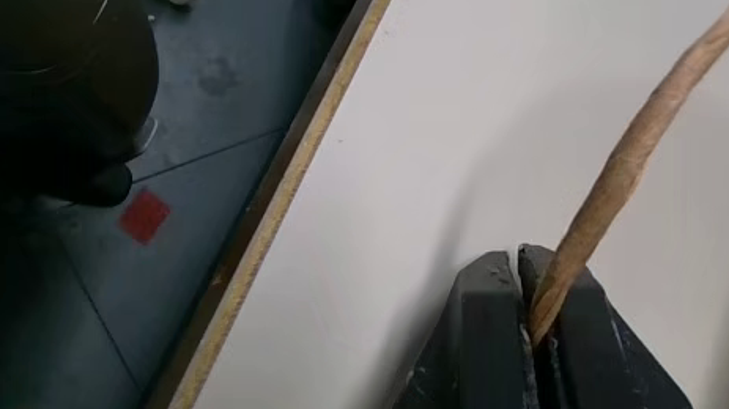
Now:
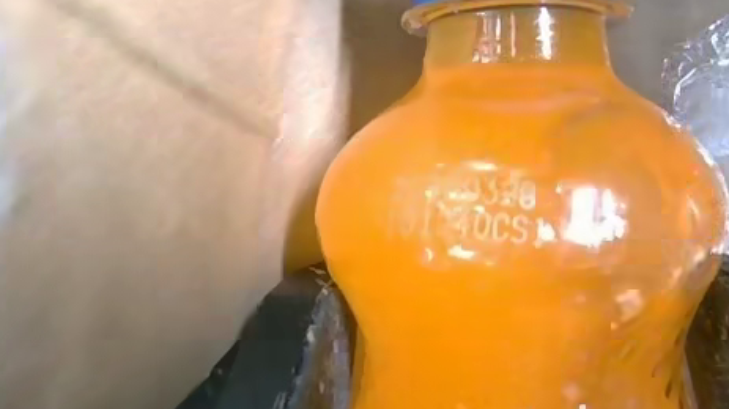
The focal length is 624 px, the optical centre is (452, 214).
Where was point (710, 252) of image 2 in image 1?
out of view
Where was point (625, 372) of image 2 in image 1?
out of view
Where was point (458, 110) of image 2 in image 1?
out of view
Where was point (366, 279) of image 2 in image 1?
out of view
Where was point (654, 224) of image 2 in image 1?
out of view
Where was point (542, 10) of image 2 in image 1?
out of view
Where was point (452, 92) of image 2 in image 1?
out of view
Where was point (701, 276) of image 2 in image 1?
out of view
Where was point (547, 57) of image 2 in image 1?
out of view
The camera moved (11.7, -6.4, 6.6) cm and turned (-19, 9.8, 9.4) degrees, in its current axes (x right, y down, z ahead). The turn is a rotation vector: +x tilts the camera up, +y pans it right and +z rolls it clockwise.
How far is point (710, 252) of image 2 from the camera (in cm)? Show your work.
Same point in image 1: out of view, so can't triangulate
Estimated depth ~ 8.0 cm
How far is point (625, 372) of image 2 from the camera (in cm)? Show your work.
Same point in image 1: out of view, so can't triangulate
Estimated depth ~ 8.0 cm
